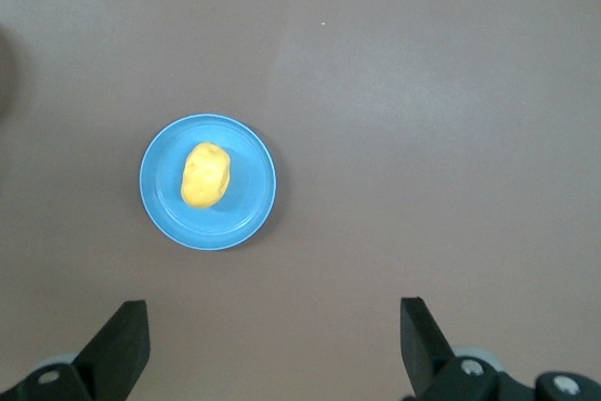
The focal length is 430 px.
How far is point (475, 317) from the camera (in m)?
0.649
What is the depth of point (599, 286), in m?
0.640
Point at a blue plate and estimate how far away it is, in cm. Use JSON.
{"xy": [217, 227], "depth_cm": 63.7}
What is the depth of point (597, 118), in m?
0.620
